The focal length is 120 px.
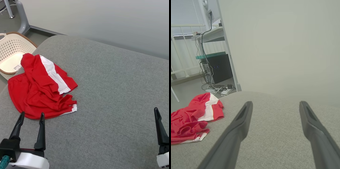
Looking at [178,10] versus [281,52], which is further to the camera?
[178,10]

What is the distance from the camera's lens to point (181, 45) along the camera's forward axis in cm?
314.5

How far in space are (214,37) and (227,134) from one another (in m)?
1.684

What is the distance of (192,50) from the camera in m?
3.266

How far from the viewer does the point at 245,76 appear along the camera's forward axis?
111.0cm

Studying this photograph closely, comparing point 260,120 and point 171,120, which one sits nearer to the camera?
point 260,120

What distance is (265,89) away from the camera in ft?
3.214

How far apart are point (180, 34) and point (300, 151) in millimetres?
3674

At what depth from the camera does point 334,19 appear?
1.623 feet

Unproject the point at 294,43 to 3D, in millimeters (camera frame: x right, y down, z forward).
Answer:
(226, -237, 669)

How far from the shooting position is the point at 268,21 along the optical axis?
74.5cm

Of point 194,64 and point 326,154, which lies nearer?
point 326,154

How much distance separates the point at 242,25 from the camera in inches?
36.03

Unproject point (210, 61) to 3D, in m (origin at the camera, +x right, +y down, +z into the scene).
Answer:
(-0.790, -0.395, 2.228)

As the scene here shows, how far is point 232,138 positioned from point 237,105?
37.7 cm

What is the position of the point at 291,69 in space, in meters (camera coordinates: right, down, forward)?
(0.234, -0.099, 0.733)

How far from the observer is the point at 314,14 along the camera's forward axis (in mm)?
551

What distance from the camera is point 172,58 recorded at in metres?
3.070

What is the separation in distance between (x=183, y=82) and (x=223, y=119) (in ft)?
10.817

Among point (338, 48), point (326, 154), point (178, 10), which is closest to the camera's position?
point (326, 154)

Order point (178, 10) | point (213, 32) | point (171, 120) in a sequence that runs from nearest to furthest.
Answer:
1. point (171, 120)
2. point (213, 32)
3. point (178, 10)

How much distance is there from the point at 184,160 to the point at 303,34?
0.693m

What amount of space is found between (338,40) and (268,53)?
1.429 feet
